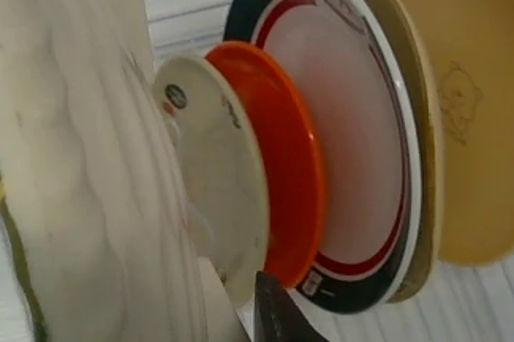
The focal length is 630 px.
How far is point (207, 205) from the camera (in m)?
0.357
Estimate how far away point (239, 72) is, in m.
0.348
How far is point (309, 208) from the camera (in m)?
0.320
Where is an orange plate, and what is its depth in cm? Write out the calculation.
Pixel: (272, 102)
Edges: (246, 43), (308, 267)
Apparent size = sqrt((308 - 246)^2 + (267 - 43)^2) = 232 px
Physical size: about 12.4 cm
Depth = focal length * physical size / apparent size = 630 * 12.4 / 232 = 33.7 cm
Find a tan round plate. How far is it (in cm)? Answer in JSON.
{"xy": [483, 26], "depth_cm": 30.8}
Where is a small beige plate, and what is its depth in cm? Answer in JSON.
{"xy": [209, 129], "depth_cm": 34.4}
